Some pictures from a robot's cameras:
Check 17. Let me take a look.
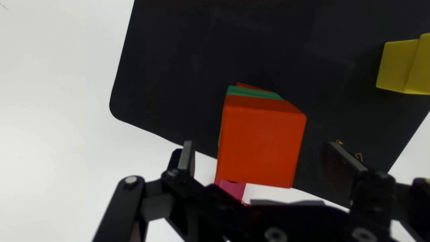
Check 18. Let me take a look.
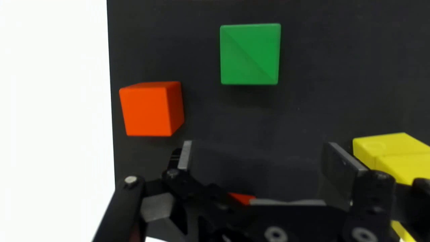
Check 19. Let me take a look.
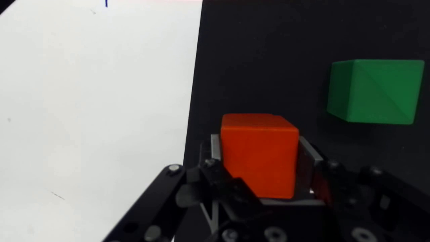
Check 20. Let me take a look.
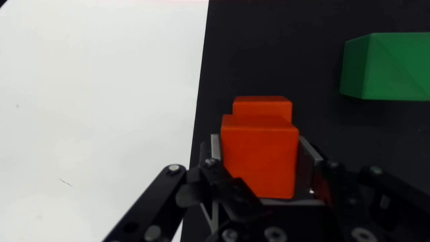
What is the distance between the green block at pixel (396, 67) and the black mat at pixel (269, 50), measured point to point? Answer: roughly 0.105 m
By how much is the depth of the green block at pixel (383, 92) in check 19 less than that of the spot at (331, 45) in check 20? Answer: 0.044 m
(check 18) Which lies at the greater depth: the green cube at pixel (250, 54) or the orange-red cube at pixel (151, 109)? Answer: the orange-red cube
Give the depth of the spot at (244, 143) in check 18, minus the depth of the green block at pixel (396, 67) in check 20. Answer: 0.097 m
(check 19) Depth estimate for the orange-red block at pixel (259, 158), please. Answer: roughly 0.160 m
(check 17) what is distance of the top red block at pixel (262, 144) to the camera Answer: roughly 0.143 m
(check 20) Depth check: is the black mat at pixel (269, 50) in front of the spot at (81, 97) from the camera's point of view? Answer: yes
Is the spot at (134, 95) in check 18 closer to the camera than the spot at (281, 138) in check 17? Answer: no
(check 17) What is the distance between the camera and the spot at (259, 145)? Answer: roughly 0.143 m
